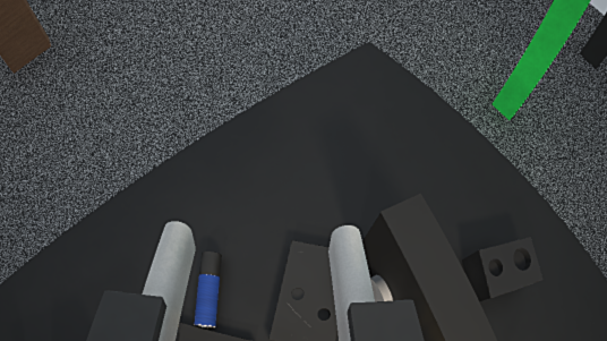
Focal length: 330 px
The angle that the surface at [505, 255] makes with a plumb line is 89°.
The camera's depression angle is 61°.
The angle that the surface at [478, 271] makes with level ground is 89°.
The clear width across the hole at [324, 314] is 0.4 inches.
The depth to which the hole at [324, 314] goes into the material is 0.4 inches.
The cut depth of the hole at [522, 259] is 0.4 inches.
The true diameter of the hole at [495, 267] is 0.6 inches.
